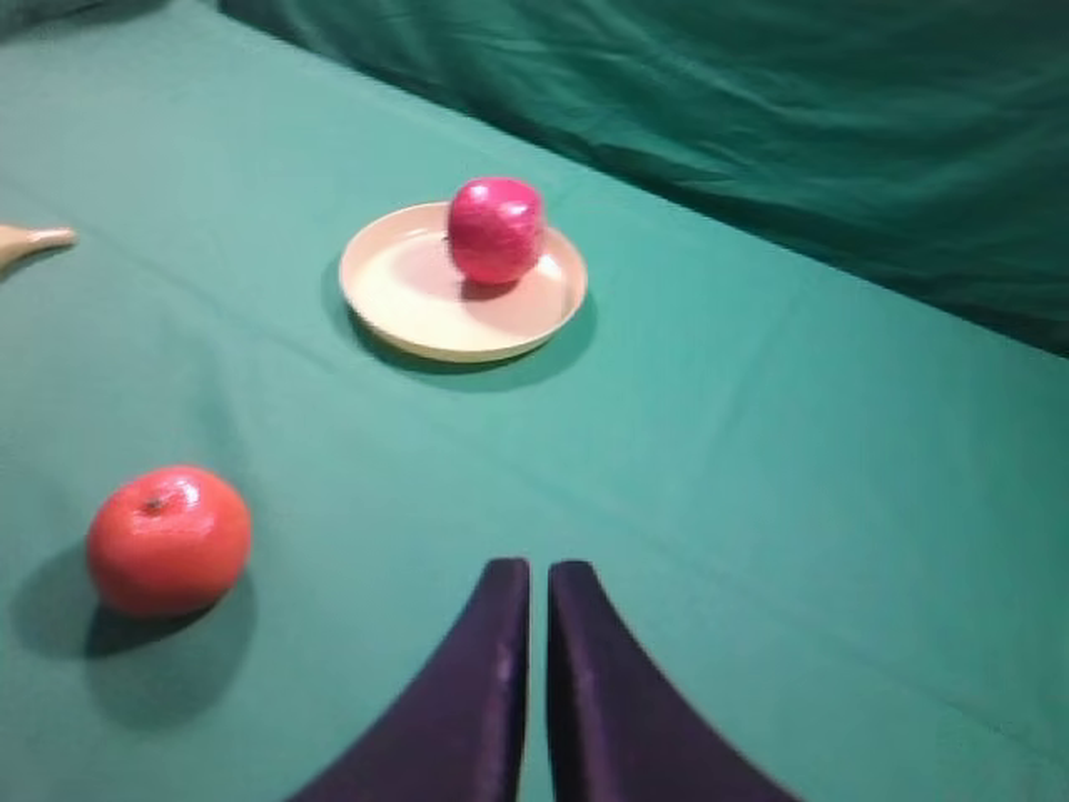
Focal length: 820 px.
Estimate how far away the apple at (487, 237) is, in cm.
59.6
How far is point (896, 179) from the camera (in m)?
0.693
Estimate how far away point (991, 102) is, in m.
0.629
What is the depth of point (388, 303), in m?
0.620
